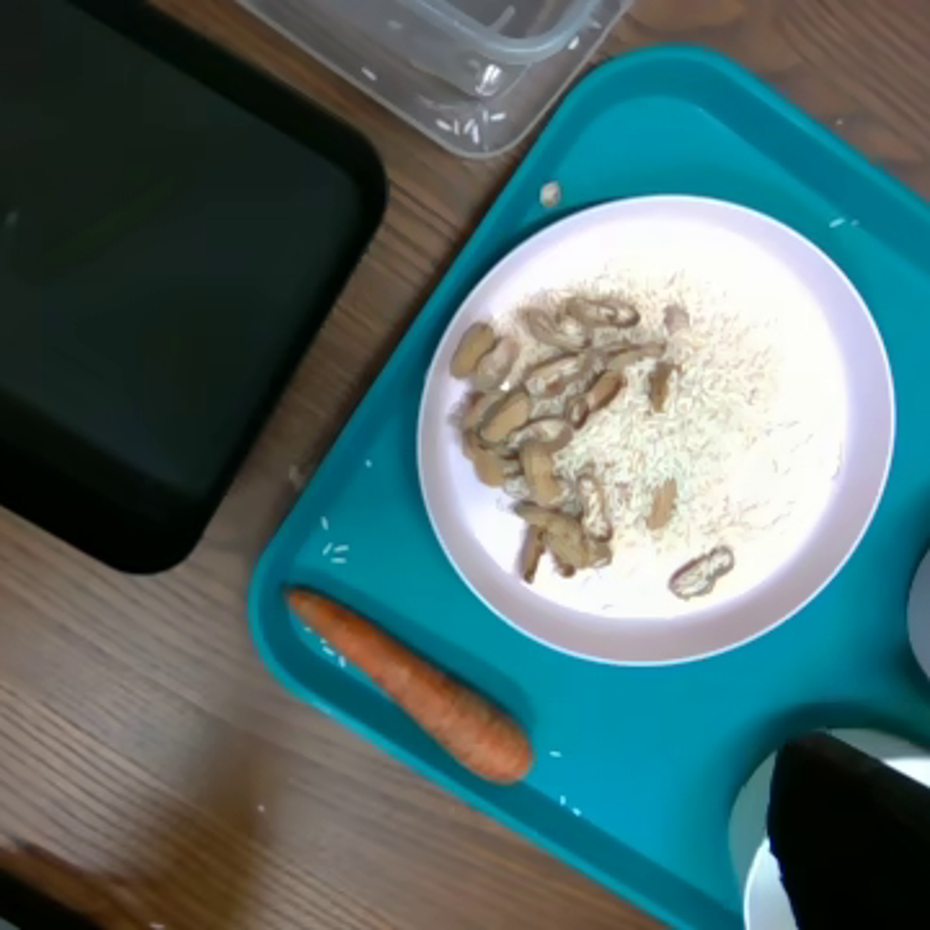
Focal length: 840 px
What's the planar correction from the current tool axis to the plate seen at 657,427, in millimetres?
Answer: Right: 111 mm, down: 60 mm
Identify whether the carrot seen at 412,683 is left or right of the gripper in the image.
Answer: Right
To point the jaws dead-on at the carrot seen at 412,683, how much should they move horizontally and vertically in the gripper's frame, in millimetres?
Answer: Right: 15 mm, down: 162 mm
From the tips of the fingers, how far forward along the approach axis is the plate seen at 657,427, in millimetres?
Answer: 234 mm
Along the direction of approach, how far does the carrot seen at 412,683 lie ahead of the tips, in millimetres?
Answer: 203 mm
